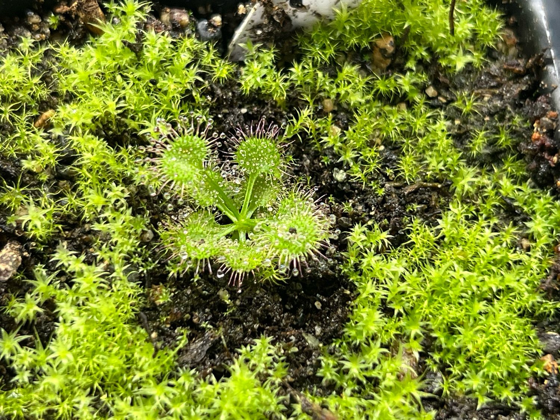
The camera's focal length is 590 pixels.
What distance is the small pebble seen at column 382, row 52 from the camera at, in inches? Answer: approximately 3.2 in
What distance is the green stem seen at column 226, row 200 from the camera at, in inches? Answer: approximately 2.9 in
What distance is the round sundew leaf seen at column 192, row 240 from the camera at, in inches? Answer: approximately 2.8 in
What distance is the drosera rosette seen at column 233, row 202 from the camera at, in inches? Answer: approximately 3.1 in
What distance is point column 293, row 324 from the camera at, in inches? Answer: approximately 2.9 in
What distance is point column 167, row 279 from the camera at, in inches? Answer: approximately 2.9 in
